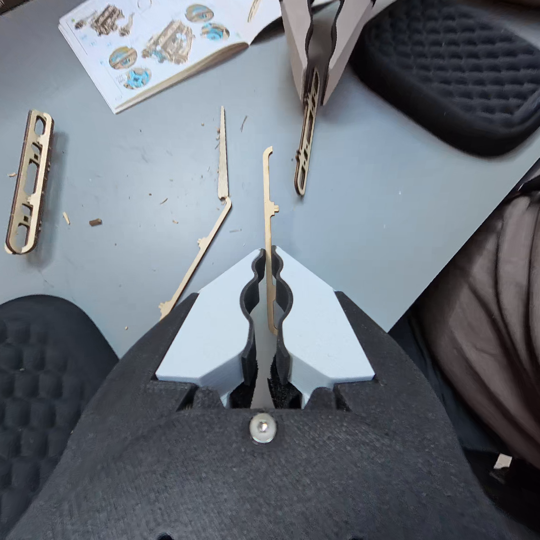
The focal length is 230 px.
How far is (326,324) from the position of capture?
8.0cm

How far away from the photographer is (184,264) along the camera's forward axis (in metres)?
0.18

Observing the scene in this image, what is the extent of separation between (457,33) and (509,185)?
0.15 m

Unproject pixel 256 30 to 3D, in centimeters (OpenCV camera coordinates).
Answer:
(-1.4, -24.5, 23.2)

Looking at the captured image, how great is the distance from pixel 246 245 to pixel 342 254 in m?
0.08

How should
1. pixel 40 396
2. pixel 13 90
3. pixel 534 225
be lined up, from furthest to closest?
1. pixel 13 90
2. pixel 534 225
3. pixel 40 396

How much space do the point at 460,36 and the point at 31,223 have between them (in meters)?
0.41

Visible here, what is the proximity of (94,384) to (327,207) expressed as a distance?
0.681ft

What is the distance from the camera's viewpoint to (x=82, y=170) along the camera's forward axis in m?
0.20

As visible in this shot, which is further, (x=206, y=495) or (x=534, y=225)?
(x=534, y=225)

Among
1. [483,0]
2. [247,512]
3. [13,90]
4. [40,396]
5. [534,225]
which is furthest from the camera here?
[483,0]

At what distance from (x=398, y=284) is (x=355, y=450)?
156 mm

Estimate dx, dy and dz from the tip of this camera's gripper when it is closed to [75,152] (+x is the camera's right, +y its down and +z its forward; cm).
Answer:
(-17.6, -9.2, 5.3)

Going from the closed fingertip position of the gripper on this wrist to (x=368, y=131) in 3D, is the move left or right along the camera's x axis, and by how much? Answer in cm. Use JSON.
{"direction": "right", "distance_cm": 9.1}

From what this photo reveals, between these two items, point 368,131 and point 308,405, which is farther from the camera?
point 368,131

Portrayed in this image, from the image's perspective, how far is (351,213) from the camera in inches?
7.50

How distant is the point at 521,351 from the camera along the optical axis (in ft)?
0.62

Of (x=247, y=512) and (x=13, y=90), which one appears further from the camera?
(x=13, y=90)

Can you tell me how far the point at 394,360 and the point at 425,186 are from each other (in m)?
0.19

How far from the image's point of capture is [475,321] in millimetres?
226

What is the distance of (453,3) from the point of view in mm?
220

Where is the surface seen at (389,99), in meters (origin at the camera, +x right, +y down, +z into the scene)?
(0.113, -0.161, 0.214)

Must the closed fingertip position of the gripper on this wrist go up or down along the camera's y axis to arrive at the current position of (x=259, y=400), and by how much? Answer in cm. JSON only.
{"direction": "down", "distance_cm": 10.5}

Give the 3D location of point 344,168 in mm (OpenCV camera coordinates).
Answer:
(66, -90, 201)

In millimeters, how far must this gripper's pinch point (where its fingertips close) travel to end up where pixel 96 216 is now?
154

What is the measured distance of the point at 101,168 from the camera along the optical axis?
0.662 ft

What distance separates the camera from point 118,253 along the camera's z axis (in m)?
0.18
